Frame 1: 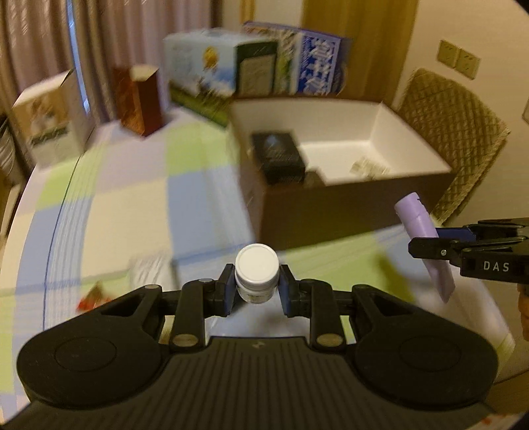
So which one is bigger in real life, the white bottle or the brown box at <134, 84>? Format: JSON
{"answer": "brown box"}
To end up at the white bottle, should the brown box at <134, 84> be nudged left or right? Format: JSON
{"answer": "right"}
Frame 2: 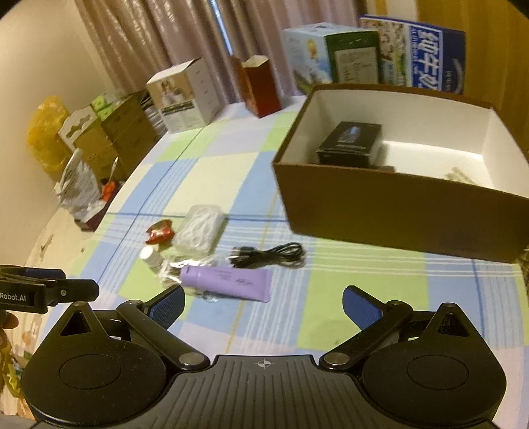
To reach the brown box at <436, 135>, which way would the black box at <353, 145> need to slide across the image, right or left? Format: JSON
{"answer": "right"}
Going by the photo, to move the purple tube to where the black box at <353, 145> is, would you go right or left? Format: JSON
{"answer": "right"}
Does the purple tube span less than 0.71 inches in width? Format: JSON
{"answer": false}
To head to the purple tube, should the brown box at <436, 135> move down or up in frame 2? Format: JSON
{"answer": "down"}
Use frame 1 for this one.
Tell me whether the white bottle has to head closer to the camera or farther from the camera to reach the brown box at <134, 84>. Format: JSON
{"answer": "farther"}
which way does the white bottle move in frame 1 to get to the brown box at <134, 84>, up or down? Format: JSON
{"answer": "up"}
